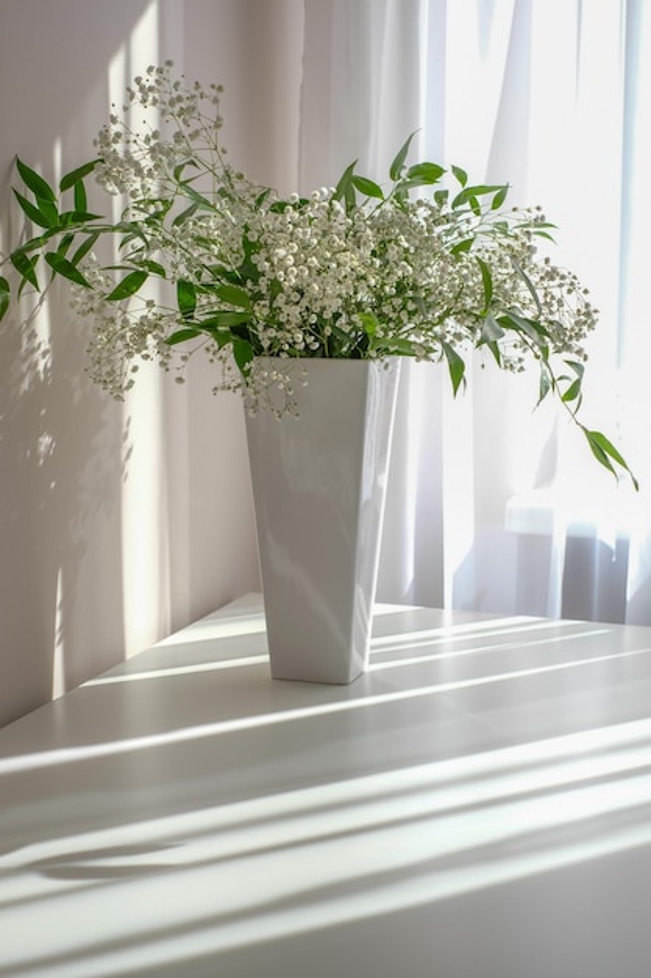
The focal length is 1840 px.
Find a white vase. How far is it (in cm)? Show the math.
Pixel: (322, 514)
Edges: (309, 680), (334, 361)
Span in the image = sqrt((334 - 309)**2 + (680 - 361)**2) = 320 px
True span ~ 28.5 cm
Distance = focal length * true span / span in the image = 1840 * 28.5 / 320 = 163.9 cm
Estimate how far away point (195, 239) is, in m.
1.561
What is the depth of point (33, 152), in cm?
157.5
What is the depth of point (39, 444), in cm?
160.4
